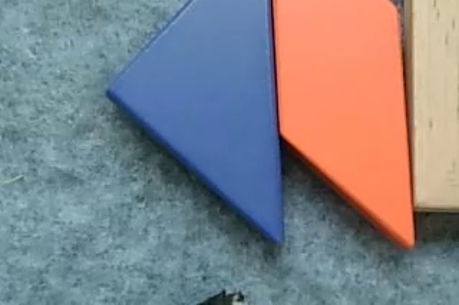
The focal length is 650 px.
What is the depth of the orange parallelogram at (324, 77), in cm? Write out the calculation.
Physical span ≈ 2.5 cm
Endpoints: (275, 81), (402, 72)
Span in the image = √((402 − 275)² + (81 − 72)²) = 127 px
Depth = focal length × physical span ÷ span in the image = 650 × 2.5 ÷ 127 = 12.8 cm
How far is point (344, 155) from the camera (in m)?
0.126
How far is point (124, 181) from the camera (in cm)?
13.6
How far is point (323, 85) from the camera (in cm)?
12.7
